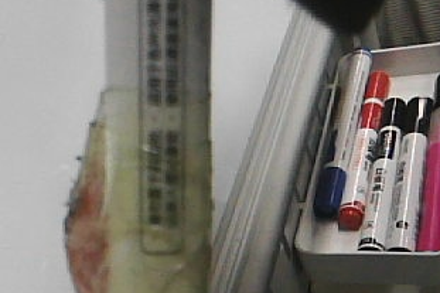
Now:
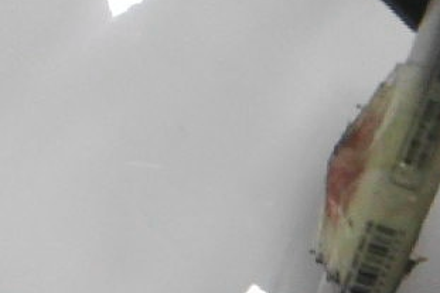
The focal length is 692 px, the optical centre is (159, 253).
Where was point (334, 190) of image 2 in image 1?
moved
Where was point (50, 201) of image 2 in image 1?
out of view
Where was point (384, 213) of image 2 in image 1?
moved
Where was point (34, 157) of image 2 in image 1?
out of view
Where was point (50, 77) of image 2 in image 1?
out of view
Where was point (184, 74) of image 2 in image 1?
out of view
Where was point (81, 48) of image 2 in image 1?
out of view
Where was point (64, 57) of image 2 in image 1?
out of view
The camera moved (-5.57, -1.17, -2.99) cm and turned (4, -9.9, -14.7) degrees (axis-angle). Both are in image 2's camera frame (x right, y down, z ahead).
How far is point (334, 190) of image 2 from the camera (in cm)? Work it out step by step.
Same point in image 1: it moved, so can't triangulate
Estimated depth ≈ 15.7 cm
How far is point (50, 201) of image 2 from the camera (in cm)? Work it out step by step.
Same point in image 1: out of view, so can't triangulate
Estimated depth ≈ 21.8 cm
